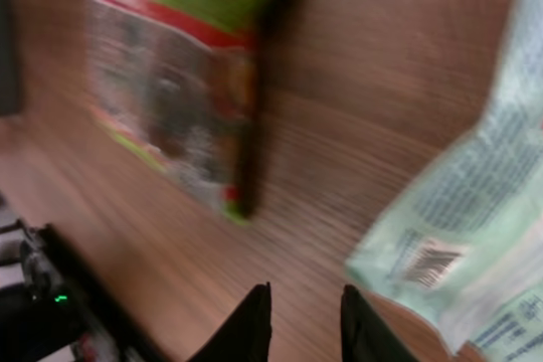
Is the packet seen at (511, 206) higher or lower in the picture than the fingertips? In the picture, the packet seen at (511, 206) appears higher than the fingertips.
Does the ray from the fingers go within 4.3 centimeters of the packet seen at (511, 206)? No.
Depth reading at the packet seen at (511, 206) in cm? Somewhere near 10.4 centimeters.
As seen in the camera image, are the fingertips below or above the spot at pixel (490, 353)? The fingertips appear above the spot at pixel (490, 353) in the camera image.
